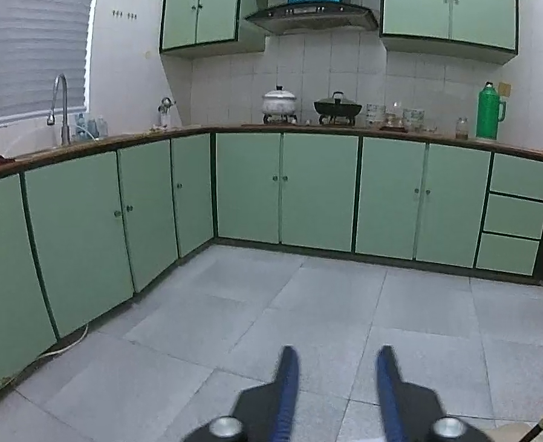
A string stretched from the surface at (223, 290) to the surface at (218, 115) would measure 5 ft.
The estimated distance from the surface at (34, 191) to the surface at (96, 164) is 1 ft.
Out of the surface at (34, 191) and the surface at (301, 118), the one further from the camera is the surface at (301, 118).
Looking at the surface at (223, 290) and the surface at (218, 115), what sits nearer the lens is the surface at (223, 290).
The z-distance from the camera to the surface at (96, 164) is 5 ft.
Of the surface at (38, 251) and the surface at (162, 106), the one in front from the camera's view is the surface at (38, 251).
